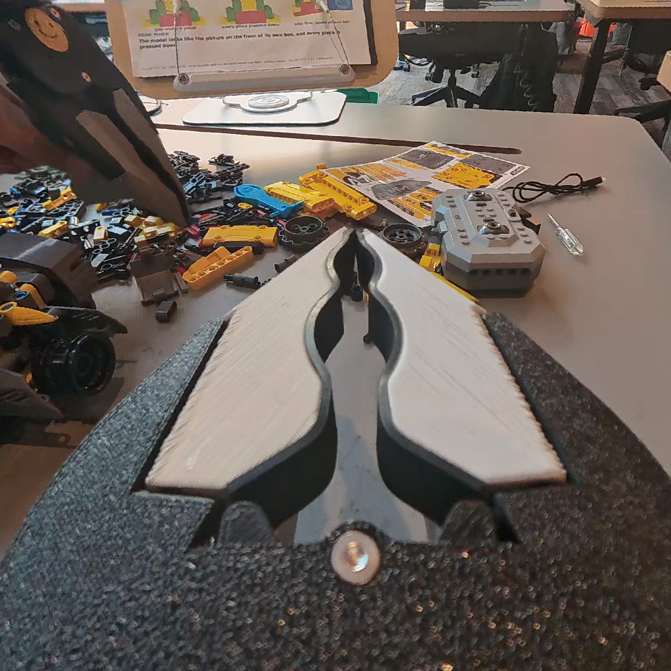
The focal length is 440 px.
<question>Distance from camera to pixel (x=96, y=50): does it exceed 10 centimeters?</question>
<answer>Yes.</answer>
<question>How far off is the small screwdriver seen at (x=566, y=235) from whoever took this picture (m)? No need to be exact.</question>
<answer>Roughly 0.32 meters.</answer>
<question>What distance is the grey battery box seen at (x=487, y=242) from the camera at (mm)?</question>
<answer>Roughly 271 millimeters.</answer>
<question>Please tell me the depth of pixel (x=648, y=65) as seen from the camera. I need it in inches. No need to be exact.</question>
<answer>Roughly 70 inches.</answer>
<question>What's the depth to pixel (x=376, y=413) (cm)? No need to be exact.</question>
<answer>Roughly 23 centimeters.</answer>
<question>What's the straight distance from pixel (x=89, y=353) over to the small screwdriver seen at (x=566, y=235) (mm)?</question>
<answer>Roughly 330 millimeters.</answer>
